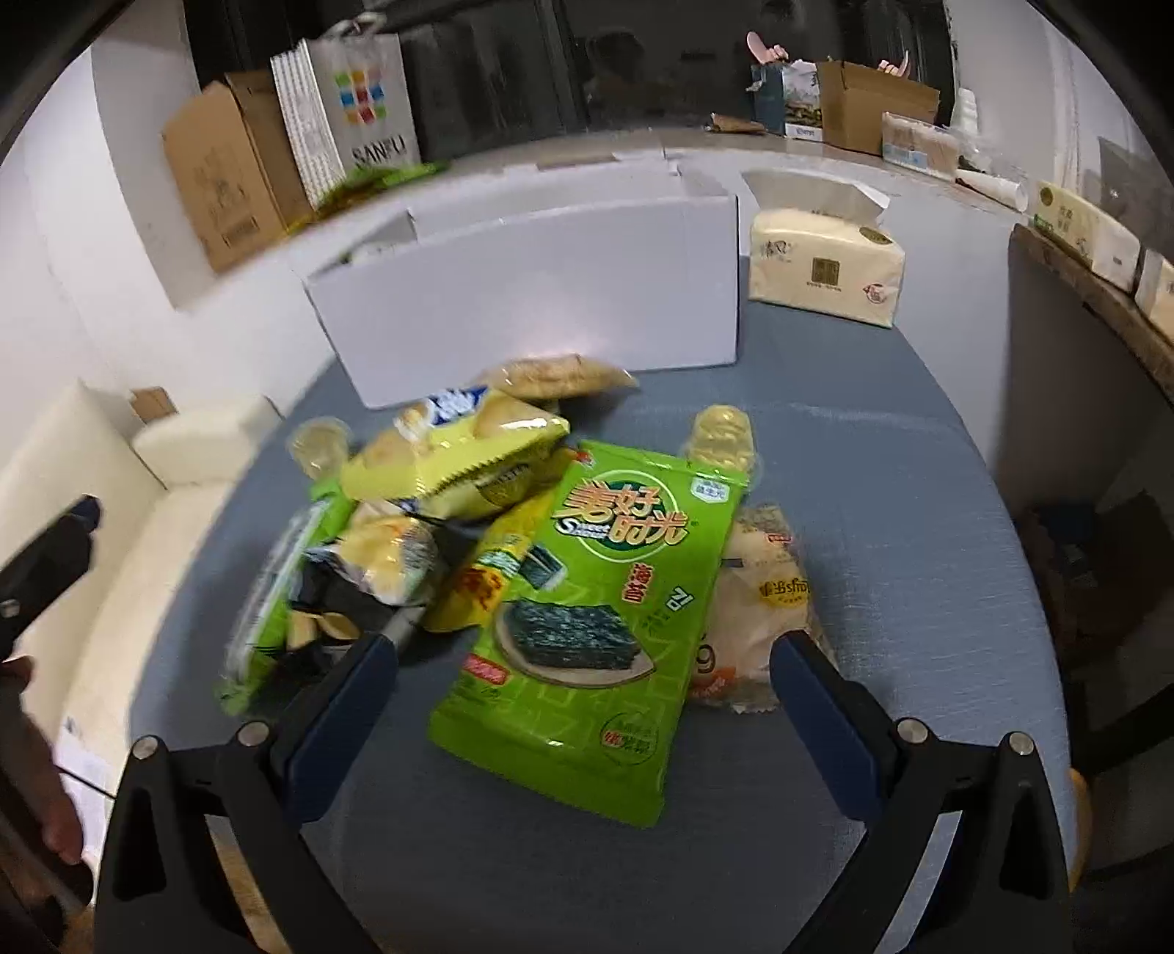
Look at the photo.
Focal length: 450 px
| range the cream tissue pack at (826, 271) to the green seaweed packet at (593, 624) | 34.0 cm. |
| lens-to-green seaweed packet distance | 14.8 cm. |
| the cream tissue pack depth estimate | 29.4 cm. |
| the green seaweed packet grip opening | 6.9 cm. |
